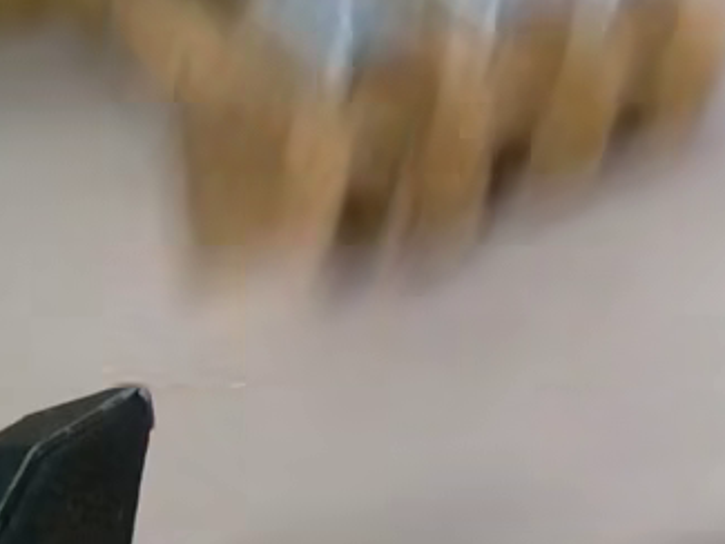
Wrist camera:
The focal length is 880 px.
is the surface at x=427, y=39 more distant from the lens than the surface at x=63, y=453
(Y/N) Y.
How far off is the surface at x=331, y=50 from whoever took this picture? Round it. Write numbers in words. Eight inches.
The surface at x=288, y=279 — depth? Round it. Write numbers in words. Eight inches.
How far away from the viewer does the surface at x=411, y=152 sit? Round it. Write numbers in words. Eight inches.
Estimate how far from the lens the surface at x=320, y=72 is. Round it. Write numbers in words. Eight inches.
